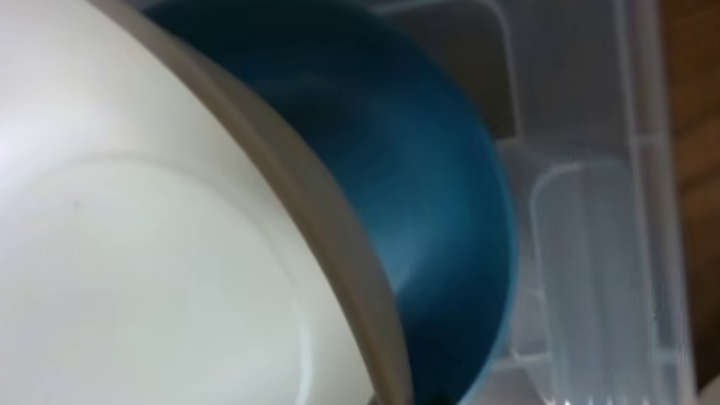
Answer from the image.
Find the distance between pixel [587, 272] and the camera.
It's about 24.9 cm away.
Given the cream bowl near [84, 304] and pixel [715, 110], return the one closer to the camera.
The cream bowl near [84, 304] is closest.
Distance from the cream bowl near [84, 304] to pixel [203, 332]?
I get 2.9 cm.
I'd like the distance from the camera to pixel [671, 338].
I'd say 24.4 cm.
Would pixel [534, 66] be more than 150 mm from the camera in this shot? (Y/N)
Y.
